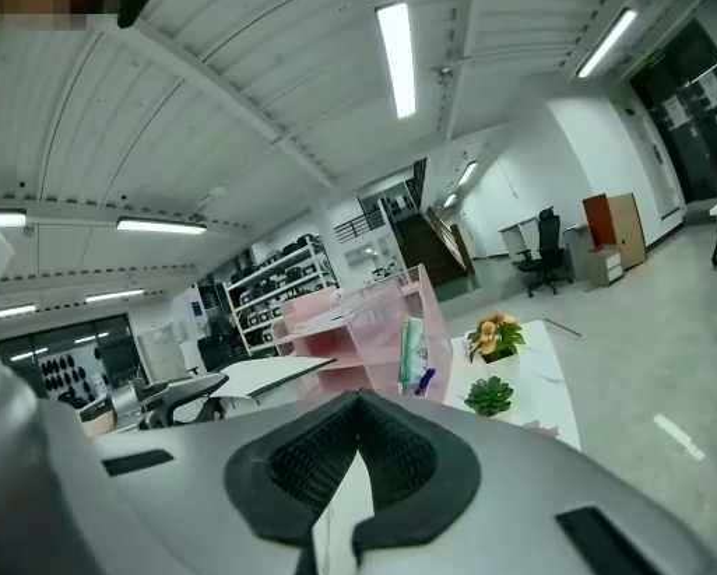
> Find the depth of the point at (277, 137). Give it in m.
1.8 m.
> Taking depth into account, what's the distance between the point at (267, 249) and the point at (207, 385) in m?
5.5 m.
> please estimate depth for the point at (284, 220)
Give it in m.
3.6 m.
> How far does the camera sit from the point at (471, 314) in m?
2.8 m.
> please estimate depth for the point at (547, 232)
Give it in m.
2.4 m.
> How far back is the point at (267, 249) relative to the point at (252, 349), as seen by the camera in m?
1.6 m.
